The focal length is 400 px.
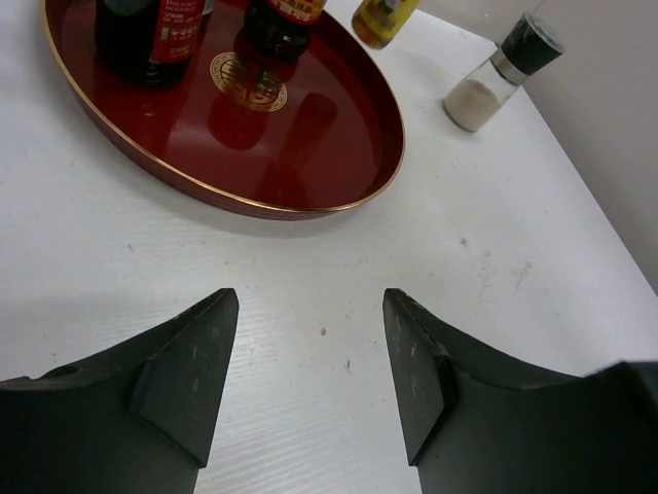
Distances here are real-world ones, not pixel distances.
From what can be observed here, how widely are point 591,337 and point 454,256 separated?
0.199 meters

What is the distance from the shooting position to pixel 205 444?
11.3cm

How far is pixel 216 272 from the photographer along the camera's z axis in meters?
0.254

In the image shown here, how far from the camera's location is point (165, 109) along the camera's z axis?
289 millimetres

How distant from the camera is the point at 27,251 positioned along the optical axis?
20.6cm

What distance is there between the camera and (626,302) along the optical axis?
0.518 meters

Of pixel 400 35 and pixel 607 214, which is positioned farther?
pixel 607 214

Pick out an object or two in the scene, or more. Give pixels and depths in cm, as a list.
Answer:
- yellow bottle [386,19]: 35.1 cm

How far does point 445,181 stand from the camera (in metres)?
0.435

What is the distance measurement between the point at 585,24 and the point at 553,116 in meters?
0.153

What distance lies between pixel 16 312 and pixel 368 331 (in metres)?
0.208

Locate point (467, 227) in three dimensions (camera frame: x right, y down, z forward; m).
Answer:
(0.151, -0.026, 0.414)

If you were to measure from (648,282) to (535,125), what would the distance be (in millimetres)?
304

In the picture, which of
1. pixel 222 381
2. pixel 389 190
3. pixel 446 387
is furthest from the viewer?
pixel 389 190

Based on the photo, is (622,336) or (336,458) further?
(622,336)

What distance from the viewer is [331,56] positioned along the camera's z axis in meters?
0.434

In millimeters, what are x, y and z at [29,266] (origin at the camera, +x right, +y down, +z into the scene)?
(-150, 7, 204)

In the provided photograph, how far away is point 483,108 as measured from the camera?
48.5 centimetres
